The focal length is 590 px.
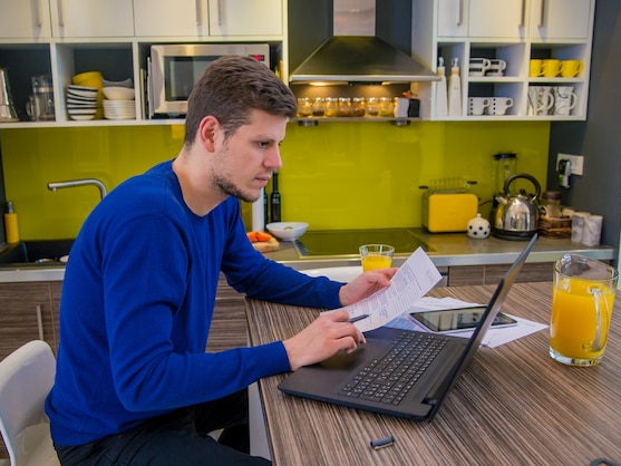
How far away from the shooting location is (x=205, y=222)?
4.68ft

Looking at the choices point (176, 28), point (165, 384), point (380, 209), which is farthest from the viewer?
point (380, 209)

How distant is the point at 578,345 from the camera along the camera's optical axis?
1179 mm

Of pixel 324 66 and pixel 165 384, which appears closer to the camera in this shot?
pixel 165 384

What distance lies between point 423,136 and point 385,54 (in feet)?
1.96

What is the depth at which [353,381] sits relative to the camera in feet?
3.58

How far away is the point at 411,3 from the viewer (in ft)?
9.76

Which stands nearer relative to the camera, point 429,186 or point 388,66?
point 388,66

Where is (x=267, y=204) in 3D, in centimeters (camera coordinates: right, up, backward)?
(-22, 15, -307)

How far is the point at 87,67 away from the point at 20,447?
2006 mm

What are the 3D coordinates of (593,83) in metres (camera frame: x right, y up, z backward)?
(1.34, 0.71, -2.82)

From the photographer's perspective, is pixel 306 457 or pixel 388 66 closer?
pixel 306 457

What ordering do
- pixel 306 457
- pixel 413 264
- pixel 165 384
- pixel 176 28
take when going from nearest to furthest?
pixel 306 457
pixel 165 384
pixel 413 264
pixel 176 28

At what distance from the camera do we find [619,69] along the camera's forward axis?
2.65 meters

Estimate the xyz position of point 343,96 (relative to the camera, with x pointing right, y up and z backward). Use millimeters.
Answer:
(169, 691, -3010)

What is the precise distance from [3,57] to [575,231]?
9.28 feet

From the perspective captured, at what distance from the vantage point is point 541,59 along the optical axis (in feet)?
10.00

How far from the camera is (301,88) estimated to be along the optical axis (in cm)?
295

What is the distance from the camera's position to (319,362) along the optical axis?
1181 millimetres

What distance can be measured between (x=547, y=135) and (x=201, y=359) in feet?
8.80

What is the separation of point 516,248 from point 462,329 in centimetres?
147

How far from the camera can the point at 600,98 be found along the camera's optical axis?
2.78 m

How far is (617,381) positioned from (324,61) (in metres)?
1.89
